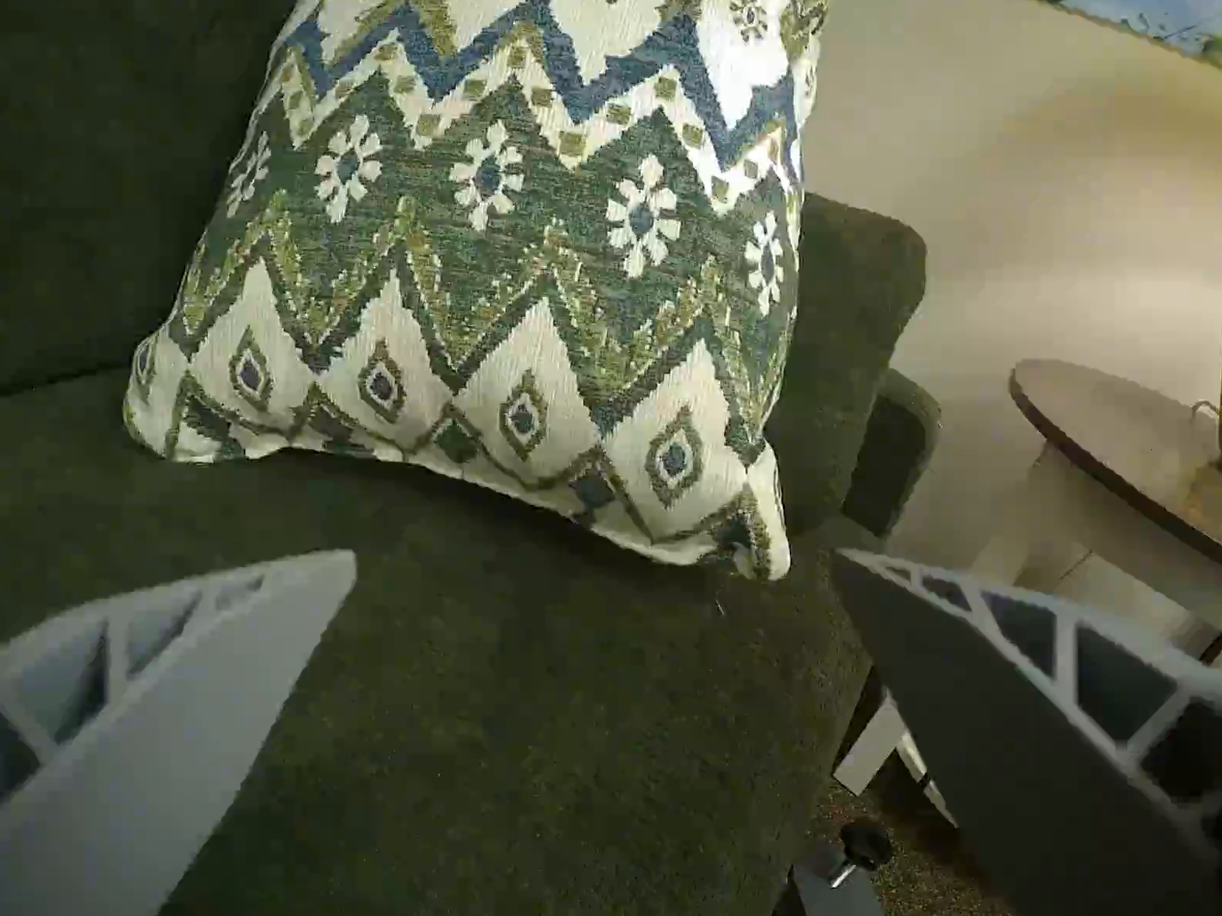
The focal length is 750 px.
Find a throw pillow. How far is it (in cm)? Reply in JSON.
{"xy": [514, 252], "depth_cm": 39.7}
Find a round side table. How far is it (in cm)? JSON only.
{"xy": [1160, 447], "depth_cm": 85.2}
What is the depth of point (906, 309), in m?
0.62
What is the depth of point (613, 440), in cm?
39.4
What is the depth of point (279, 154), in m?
0.44
